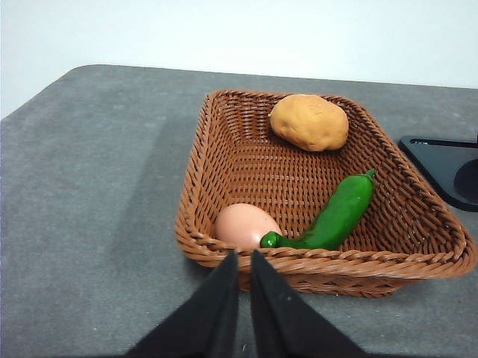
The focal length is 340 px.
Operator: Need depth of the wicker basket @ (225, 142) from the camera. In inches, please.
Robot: 15.4
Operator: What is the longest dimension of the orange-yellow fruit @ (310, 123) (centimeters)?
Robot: 9.3
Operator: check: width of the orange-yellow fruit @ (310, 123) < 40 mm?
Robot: No.
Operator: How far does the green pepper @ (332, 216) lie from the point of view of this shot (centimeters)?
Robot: 27.2
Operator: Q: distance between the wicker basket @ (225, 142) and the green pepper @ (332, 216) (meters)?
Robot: 0.167
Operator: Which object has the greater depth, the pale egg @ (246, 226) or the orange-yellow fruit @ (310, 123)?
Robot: orange-yellow fruit
